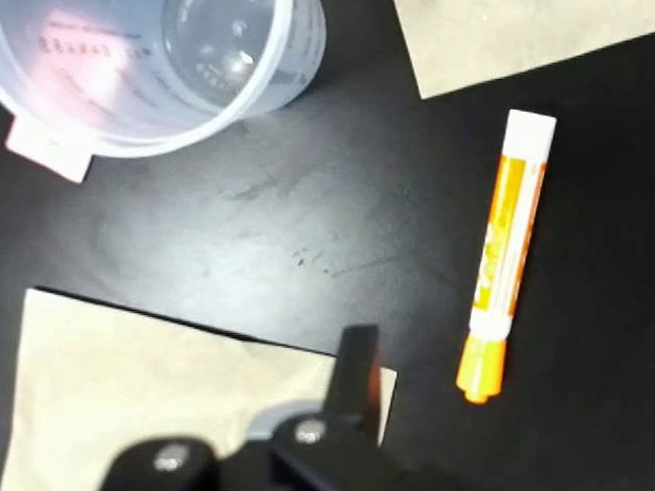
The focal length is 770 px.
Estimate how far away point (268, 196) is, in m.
0.325
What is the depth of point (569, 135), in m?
0.313
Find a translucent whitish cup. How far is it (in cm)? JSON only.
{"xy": [137, 11], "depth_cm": 29.2}
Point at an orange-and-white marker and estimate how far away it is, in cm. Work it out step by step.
Pixel: (531, 126)
Endpoints: (473, 402), (533, 114)
Apparent span = sqrt((533 - 473)^2 + (402 - 114)^2) = 294 px
True span: about 12.2 cm
Distance from the camera = focal length * true span / apparent span = 770 * 12.2 / 294 = 32.0 cm
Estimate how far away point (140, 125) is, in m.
0.246
